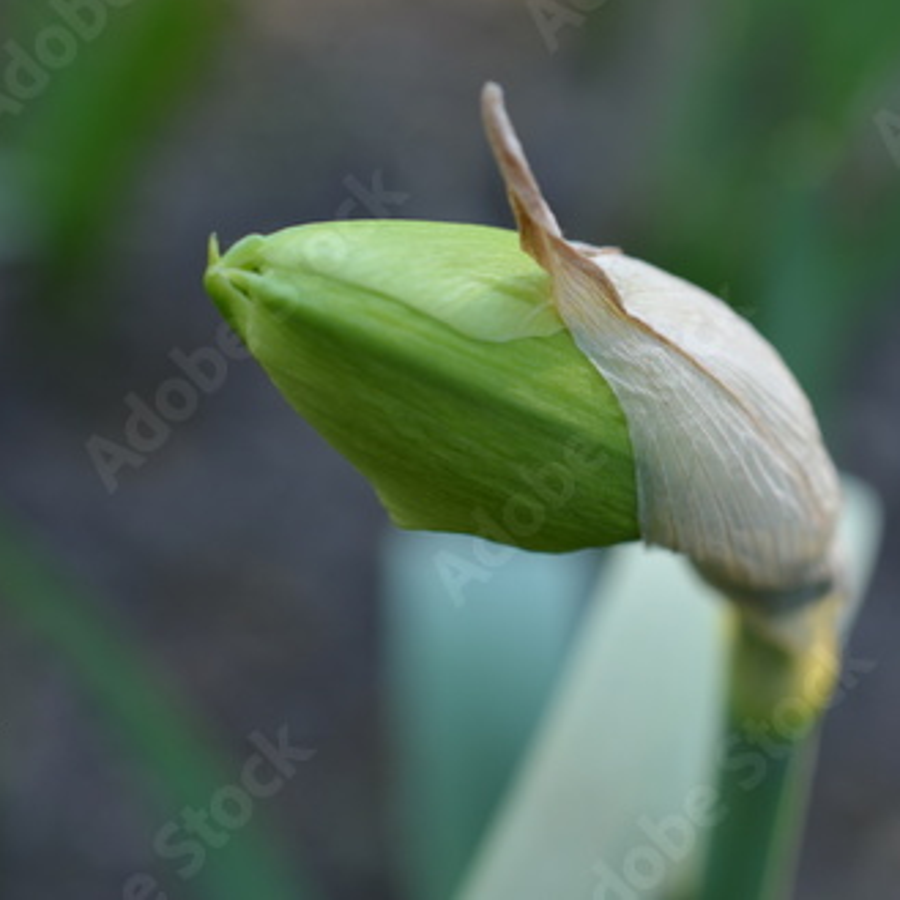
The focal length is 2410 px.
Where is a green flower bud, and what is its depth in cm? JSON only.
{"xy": [436, 376], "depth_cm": 15.7}
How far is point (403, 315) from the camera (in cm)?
15.6
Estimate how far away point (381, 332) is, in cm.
15.5
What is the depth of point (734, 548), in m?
0.175
